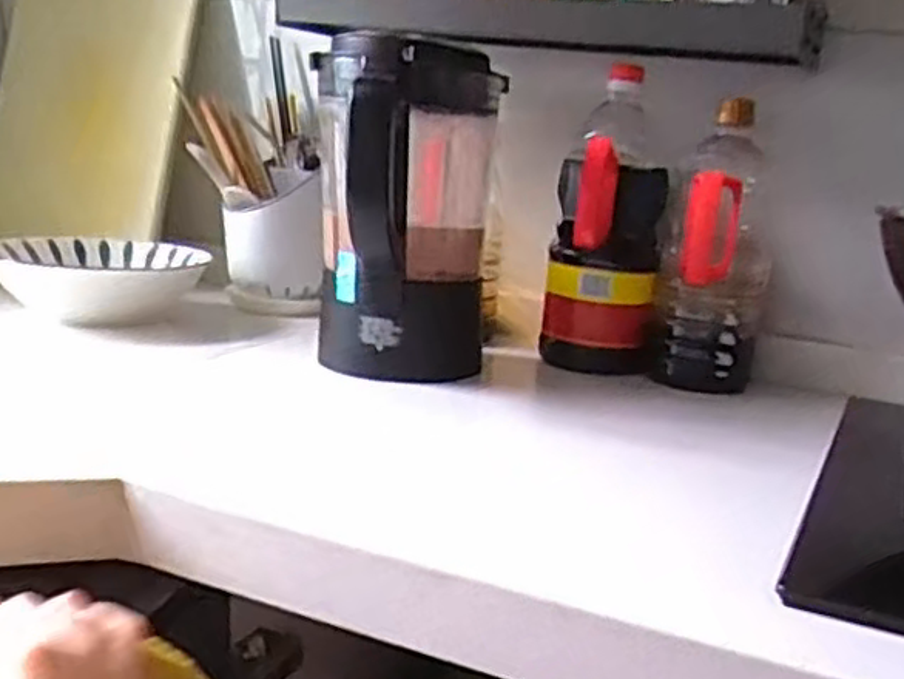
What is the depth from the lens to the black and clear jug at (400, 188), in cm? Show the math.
Edges: (412, 37), (378, 381)
Physical size across the line of sight: about 28.6 cm
Size in the image = sqrt((412 - 378)^2 + (381 - 37)^2) = 346 px
Focal length: about 890 px
Distance = focal length * physical size / size in the image = 890 * 28.6 / 346 = 73.6 cm
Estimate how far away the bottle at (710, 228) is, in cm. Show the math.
Edges: (733, 99), (703, 393)
Physical size across the line of sight: about 27.2 cm
Size in the image = sqrt((733 - 703)^2 + (393 - 99)^2) = 296 px
Distance = focal length * physical size / size in the image = 890 * 27.2 / 296 = 81.8 cm
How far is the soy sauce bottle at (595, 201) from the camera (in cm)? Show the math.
Edges: (628, 62), (590, 374)
Physical size across the line of sight: about 29.8 cm
Size in the image = sqrt((628 - 590)^2 + (374 - 62)^2) = 314 px
Distance = focal length * physical size / size in the image = 890 * 29.8 / 314 = 84.5 cm
